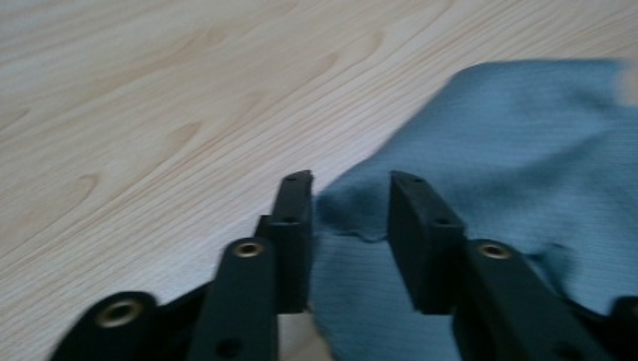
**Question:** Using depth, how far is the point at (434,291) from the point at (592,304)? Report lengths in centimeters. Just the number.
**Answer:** 6.0

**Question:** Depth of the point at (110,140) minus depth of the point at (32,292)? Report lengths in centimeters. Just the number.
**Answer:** 3.7

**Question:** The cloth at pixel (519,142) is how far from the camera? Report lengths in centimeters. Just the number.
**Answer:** 14.7

